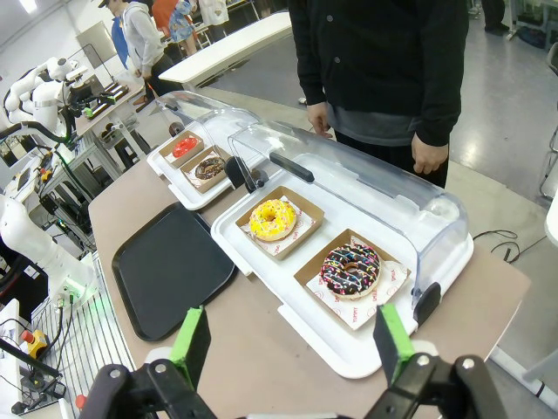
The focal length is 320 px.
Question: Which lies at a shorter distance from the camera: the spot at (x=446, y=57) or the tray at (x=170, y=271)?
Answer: Comparing the spot at (x=446, y=57) with the tray at (x=170, y=271), the nearer to the camera is the spot at (x=446, y=57).

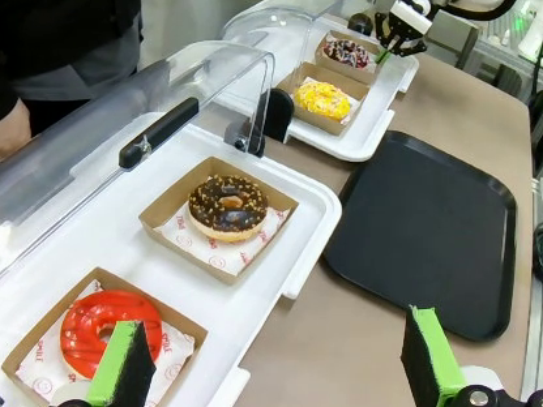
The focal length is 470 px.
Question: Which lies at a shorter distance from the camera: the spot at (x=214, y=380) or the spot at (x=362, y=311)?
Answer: Comparing the spot at (x=214, y=380) with the spot at (x=362, y=311), the nearer to the camera is the spot at (x=214, y=380).

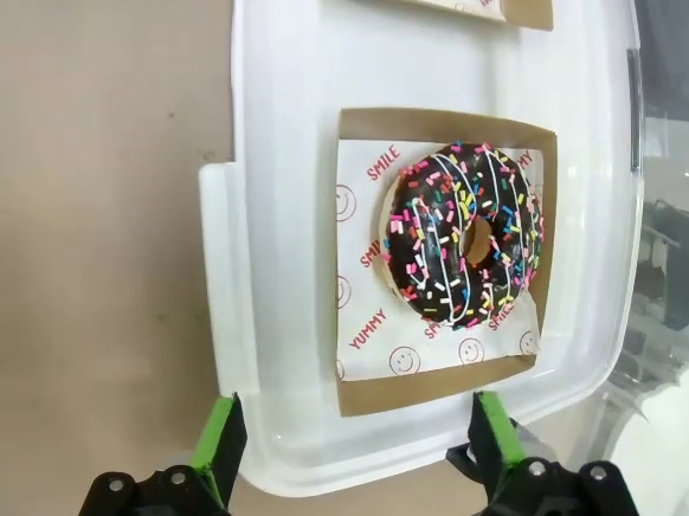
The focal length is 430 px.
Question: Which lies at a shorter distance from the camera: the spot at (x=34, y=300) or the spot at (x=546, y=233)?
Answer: Comparing the spot at (x=34, y=300) with the spot at (x=546, y=233), the nearer to the camera is the spot at (x=34, y=300).

